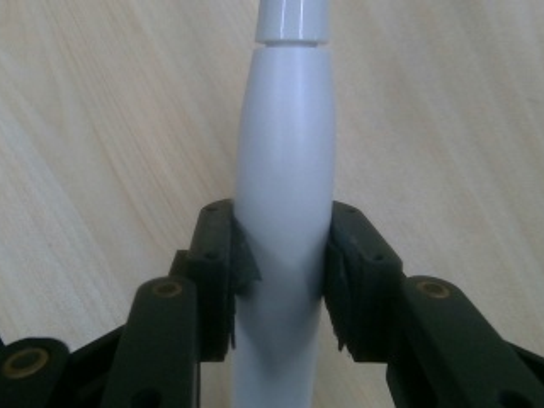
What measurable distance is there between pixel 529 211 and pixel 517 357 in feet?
0.41

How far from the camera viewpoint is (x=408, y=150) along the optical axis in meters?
0.15

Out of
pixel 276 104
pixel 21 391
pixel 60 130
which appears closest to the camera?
pixel 21 391

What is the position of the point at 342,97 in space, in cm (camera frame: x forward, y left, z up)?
(14.8, -2.7, 4.2)

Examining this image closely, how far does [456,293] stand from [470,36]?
4.86 inches

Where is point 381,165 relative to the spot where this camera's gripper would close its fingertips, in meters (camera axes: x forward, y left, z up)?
(0.038, -0.044, 0.022)

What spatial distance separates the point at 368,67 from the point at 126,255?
0.12 metres

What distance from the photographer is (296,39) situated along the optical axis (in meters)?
0.08

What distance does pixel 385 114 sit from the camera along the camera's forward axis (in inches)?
5.90

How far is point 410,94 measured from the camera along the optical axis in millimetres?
150

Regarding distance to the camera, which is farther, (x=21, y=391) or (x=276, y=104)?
(x=276, y=104)

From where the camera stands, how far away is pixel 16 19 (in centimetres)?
13.4

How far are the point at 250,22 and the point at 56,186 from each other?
9.9 centimetres

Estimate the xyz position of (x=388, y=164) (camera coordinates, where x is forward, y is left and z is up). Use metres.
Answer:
(0.151, -0.046, 0.016)

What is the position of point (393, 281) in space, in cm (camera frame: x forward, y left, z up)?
(7.5, -2.4, -1.5)

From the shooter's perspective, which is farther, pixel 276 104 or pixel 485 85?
pixel 485 85

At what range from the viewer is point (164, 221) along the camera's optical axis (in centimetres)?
14.4

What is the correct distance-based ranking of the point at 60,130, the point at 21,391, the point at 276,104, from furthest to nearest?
the point at 60,130 > the point at 276,104 > the point at 21,391

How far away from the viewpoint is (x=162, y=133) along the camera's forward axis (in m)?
0.14

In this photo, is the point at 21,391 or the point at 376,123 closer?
the point at 21,391

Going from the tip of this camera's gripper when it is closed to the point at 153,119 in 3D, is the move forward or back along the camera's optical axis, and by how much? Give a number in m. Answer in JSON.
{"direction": "forward", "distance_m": 0.028}

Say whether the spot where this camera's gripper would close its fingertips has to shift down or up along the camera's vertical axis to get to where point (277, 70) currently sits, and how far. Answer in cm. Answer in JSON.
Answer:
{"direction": "up", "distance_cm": 3.5}

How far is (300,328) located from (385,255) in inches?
1.21

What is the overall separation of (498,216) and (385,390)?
8.5 centimetres

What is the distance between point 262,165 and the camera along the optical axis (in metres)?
0.08

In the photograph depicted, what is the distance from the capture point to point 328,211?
9.0 cm

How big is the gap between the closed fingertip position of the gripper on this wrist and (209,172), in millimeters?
44
